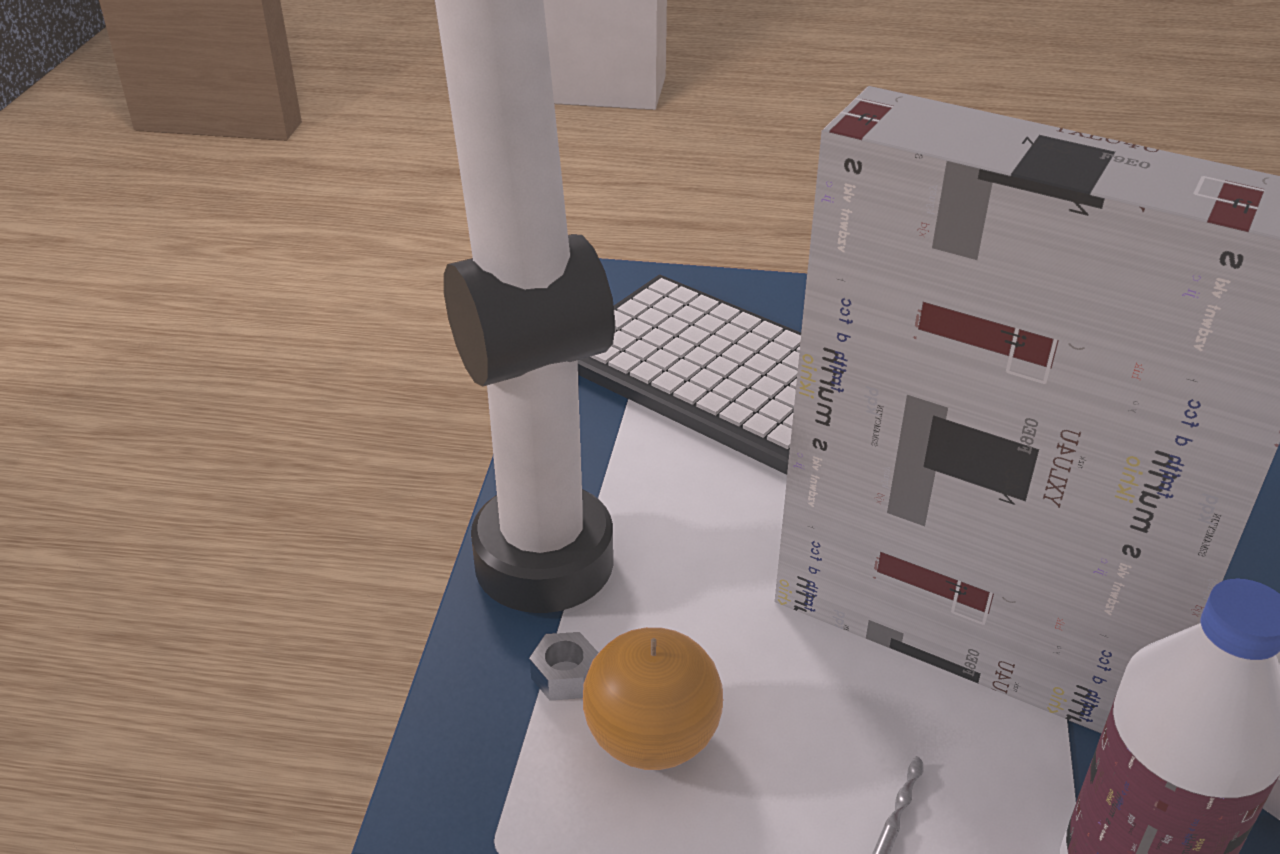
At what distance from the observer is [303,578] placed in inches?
63.65

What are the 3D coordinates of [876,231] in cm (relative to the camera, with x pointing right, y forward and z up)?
(10.4, 55.5, 8.6)

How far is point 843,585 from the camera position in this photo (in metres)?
0.69

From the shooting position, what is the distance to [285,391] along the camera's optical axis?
192.8 cm

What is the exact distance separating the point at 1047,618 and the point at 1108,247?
0.21 metres

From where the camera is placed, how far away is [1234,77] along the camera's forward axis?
286.6 cm

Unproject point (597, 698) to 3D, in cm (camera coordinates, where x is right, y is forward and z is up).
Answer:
(-2.1, 60.8, -13.1)

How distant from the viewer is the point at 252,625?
1.55m

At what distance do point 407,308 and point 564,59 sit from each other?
84.2cm

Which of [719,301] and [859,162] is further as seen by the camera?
[719,301]

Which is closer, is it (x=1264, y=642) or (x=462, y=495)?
(x=1264, y=642)

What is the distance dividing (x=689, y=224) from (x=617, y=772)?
1.79m

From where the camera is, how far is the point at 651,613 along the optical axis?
2.354ft

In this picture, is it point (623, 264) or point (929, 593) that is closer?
point (929, 593)

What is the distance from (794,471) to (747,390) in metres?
0.20

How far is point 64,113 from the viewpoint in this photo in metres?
2.70

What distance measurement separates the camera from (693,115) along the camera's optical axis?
8.861 ft

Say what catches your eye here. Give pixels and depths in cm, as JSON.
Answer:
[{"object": "nut", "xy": [558, 653], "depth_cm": 68.4}, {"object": "box", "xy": [1026, 394], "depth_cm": 56.2}]
